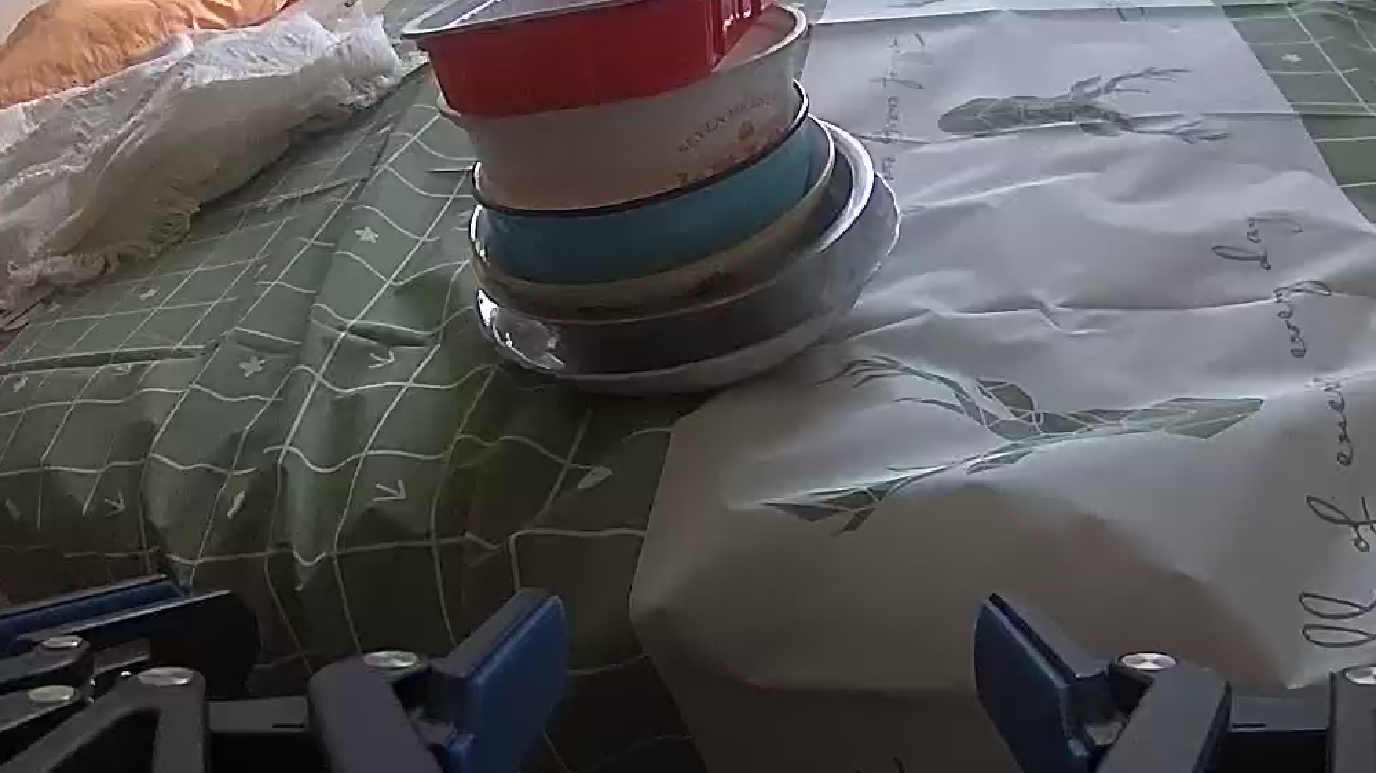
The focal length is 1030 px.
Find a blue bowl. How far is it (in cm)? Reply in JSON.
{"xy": [666, 231], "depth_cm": 36.4}
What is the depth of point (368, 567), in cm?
36.4
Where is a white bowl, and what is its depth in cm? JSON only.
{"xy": [628, 150], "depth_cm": 34.8}
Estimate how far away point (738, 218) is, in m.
0.369
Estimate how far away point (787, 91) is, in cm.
37.6
